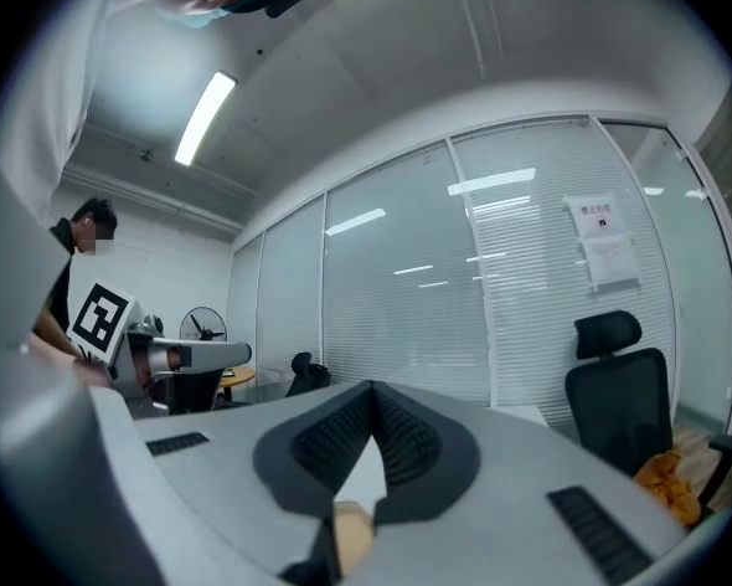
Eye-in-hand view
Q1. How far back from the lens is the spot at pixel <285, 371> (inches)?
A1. The spot at pixel <285, 371> lies at roughly 59.2 in from the camera.

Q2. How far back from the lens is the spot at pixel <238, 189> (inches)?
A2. The spot at pixel <238, 189> lies at roughly 102.3 in from the camera.

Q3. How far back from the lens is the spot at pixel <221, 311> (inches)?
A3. The spot at pixel <221, 311> lies at roughly 95.7 in from the camera.

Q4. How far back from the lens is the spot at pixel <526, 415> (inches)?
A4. The spot at pixel <526, 415> lies at roughly 21.0 in from the camera.

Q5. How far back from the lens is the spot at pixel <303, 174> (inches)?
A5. The spot at pixel <303, 174> lies at roughly 73.4 in from the camera.

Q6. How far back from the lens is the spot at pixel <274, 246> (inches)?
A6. The spot at pixel <274, 246> lies at roughly 74.5 in from the camera.

